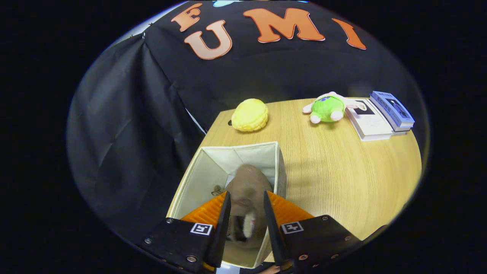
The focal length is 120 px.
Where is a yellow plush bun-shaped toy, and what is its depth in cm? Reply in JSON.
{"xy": [250, 115], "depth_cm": 46.4}
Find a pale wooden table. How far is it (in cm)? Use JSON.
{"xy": [342, 167], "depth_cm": 28.4}
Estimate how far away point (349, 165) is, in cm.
27.8
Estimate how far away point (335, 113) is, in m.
0.319
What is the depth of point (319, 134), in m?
0.400
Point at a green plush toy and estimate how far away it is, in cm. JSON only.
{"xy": [327, 108], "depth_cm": 34.6}
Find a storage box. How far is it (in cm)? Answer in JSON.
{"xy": [197, 179], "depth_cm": 26.3}
